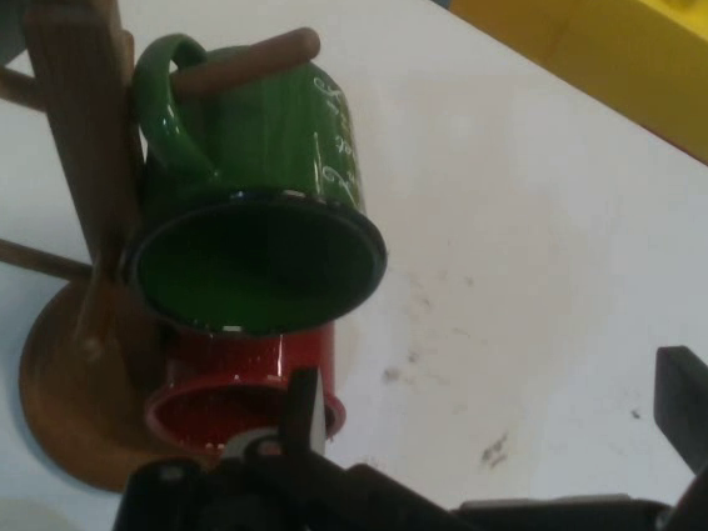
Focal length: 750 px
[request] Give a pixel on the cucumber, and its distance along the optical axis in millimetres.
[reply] This photo doesn't show any cucumber.
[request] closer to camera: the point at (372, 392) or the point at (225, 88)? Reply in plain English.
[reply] Comparing the point at (372, 392) with the point at (225, 88), the nearer to the camera is the point at (225, 88).
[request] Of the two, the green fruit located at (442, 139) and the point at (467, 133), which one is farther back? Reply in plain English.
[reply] There isn't a green fruit in this view.
